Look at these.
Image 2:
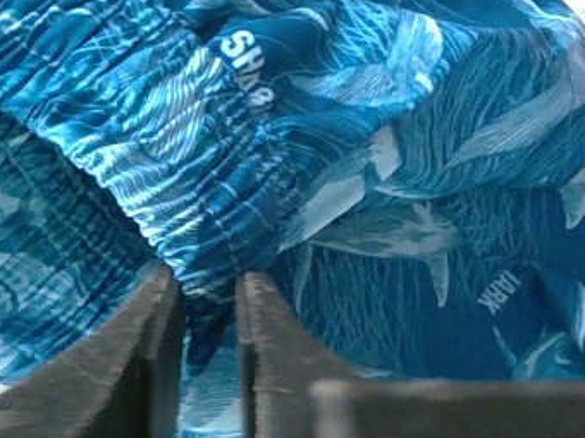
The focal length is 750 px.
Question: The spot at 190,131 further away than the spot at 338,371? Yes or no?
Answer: Yes.

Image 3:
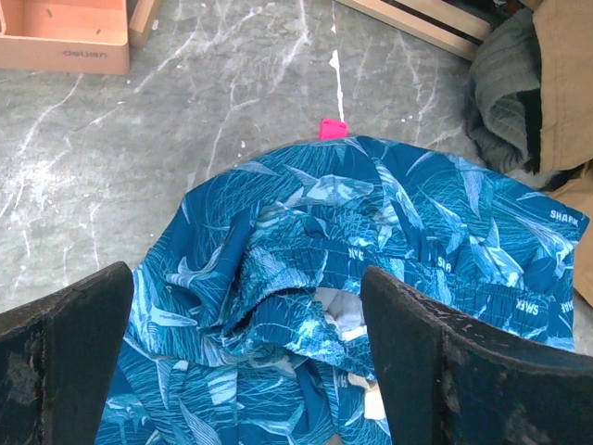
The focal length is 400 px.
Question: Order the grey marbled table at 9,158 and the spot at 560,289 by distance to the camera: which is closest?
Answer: grey marbled table at 9,158

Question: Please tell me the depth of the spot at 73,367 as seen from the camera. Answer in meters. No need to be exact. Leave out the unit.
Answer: 0.10

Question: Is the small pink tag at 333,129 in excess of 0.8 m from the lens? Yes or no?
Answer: No.

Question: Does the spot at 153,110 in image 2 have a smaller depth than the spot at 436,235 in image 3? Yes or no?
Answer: Yes.

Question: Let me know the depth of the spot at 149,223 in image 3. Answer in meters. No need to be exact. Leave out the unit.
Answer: 0.31

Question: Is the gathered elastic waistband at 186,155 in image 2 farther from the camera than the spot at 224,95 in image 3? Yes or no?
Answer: No.

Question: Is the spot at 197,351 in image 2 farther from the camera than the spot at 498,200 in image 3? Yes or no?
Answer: No.

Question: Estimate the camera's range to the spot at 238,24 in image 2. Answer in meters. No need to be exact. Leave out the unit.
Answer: 0.15

